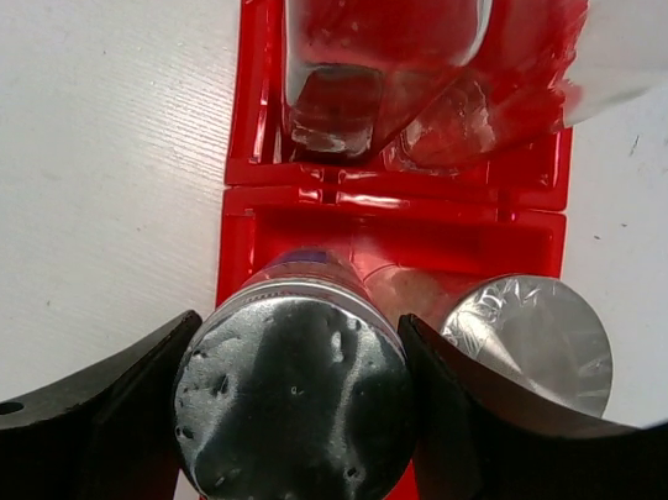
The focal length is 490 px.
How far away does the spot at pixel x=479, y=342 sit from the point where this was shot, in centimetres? 16.4
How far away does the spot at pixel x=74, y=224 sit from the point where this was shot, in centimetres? 29.6
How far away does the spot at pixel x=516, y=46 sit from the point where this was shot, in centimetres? 15.6
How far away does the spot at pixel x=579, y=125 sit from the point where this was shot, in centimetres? 33.4
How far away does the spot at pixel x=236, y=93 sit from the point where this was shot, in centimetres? 27.7
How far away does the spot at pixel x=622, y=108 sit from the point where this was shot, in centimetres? 33.8
